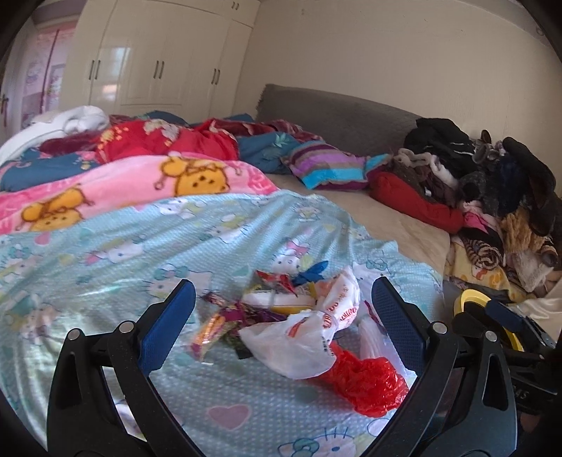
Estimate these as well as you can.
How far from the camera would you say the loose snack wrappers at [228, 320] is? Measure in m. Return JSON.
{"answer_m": 0.201}

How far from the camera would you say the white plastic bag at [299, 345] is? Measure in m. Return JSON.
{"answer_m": 0.153}

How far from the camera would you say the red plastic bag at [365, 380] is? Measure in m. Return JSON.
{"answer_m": 0.143}

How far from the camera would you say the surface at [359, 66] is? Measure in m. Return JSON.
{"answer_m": 1.561}

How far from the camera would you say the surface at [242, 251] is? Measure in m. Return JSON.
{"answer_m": 0.376}

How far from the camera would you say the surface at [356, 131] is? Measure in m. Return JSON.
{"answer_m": 1.561}

